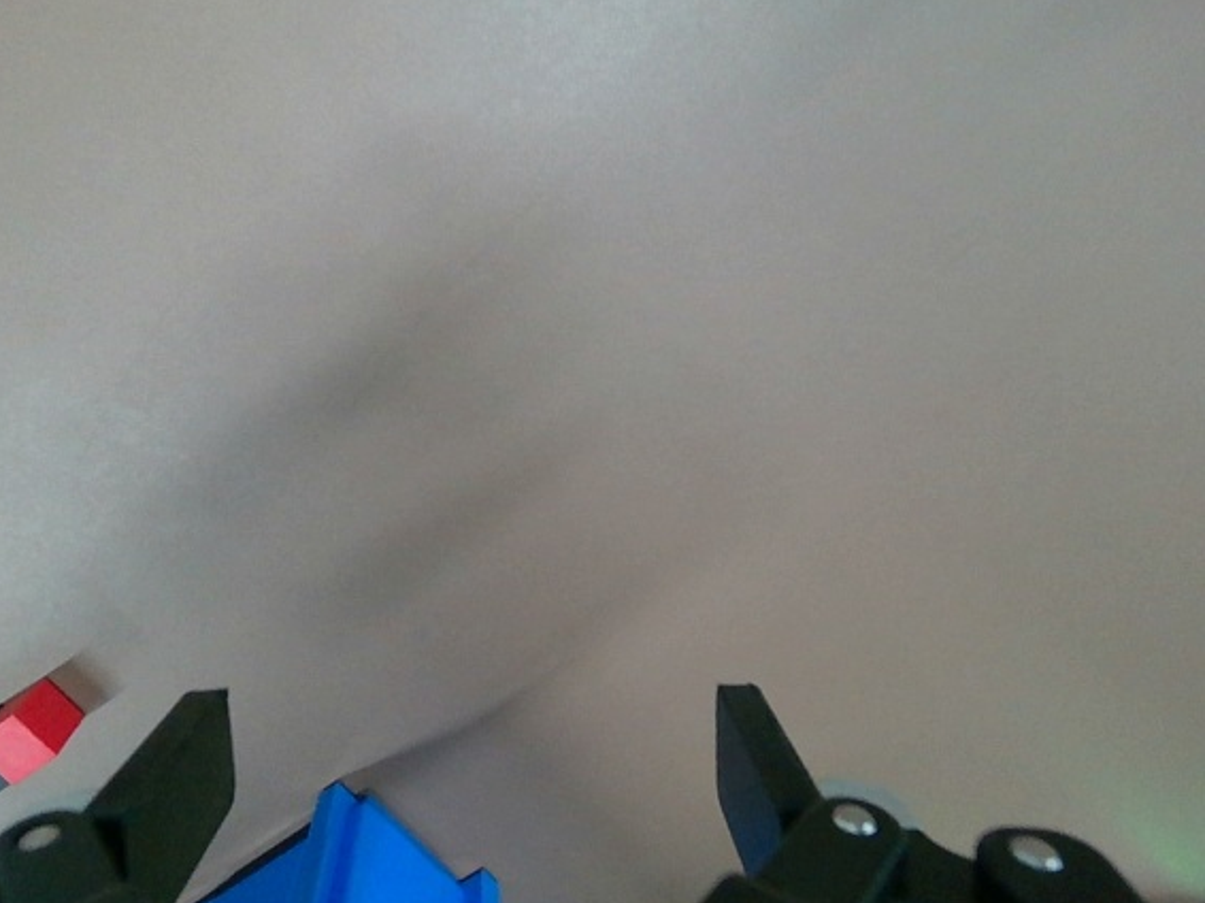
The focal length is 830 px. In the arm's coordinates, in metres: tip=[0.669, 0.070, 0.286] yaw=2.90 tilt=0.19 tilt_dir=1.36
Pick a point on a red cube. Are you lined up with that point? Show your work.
Red cube: at (28, 731)
Where the gripper would land: (498, 348)
Error right in the picture ≈ -0.267 m
Error up in the picture ≈ -0.207 m
Picture right, in the arm's axes = (cos(yaw), sin(yaw)) = (cos(2.90), sin(2.90)) = (-0.971, 0.239)
Picture up, in the arm's axes = (-sin(yaw), cos(yaw)) = (-0.239, -0.971)
Move = error right * picture right + error up * picture up = -0.267 * (-0.971, 0.239) + (-0.207) * (-0.239, -0.971) = (0.309, 0.137) m
Goal = tip + move = (0.669, 0.070) + (0.309, 0.137) = (0.978, 0.207) m
Distance to move = sqrt(0.309^2 + 0.137^2) = 0.338 m
Lined up (within 0.02 m)? 0.338 >= 0.02, so no
